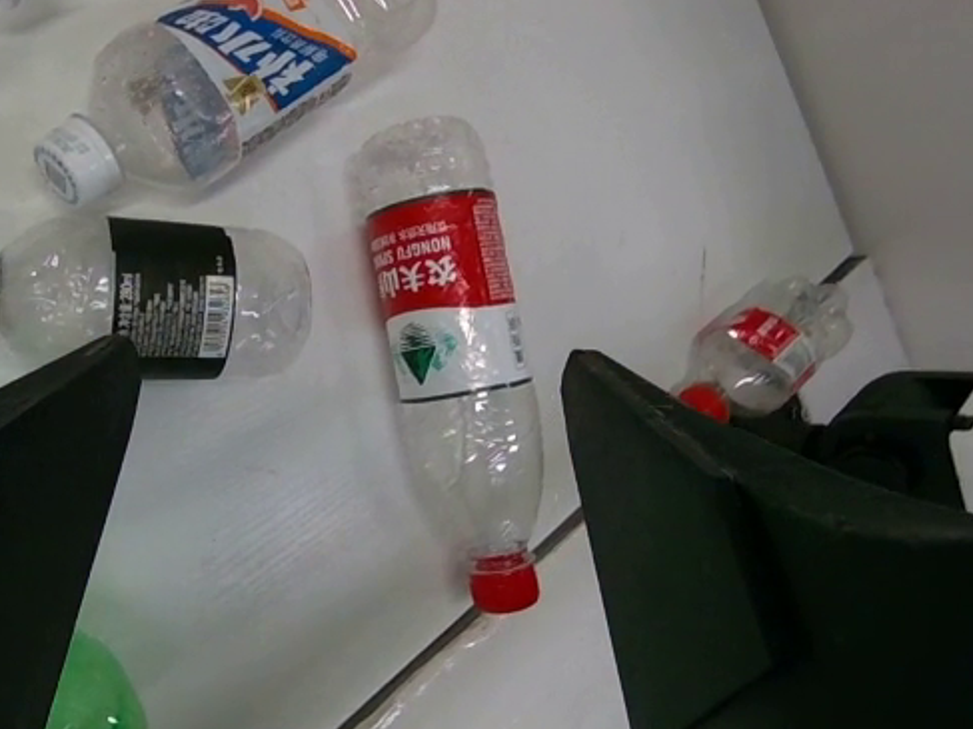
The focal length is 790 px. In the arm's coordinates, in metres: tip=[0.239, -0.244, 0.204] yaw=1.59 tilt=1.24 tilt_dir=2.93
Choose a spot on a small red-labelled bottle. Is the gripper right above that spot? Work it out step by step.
Small red-labelled bottle: pixel (762, 336)
Where the gripper would land: (80, 431)
Gap right in the picture ~ 0.401 m
Gap up in the picture ~ 0.080 m
Picture right, in the arm's axes = (cos(yaw), sin(yaw)) = (cos(1.59), sin(1.59)) = (-0.019, 1.000)
Picture up, in the arm's axes = (-sin(yaw), cos(yaw)) = (-1.000, -0.019)
Move = gap right * picture right + gap up * picture up = 0.401 * (-0.019, 1.000) + 0.080 * (-1.000, -0.019) = (-0.088, 0.399) m
Goal = tip + move = (0.239, -0.244) + (-0.088, 0.399) = (0.151, 0.155) m
Length of the move = sqrt((-0.088)**2 + 0.399**2) = 0.409 m
Lined up (within 0.02 m)? 0.409 >= 0.02, so no
